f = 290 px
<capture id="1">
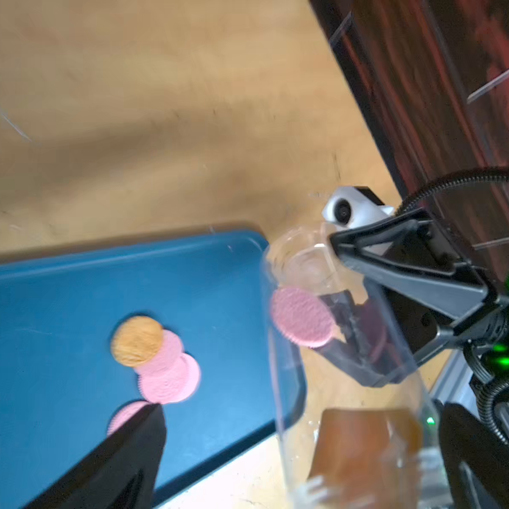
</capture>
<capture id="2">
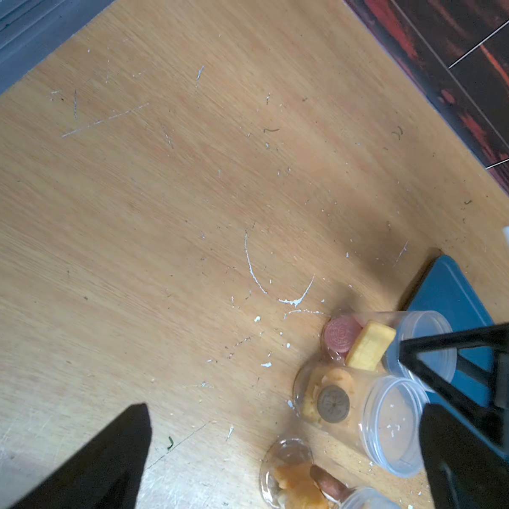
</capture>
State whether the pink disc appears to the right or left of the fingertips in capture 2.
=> right
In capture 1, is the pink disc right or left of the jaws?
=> left
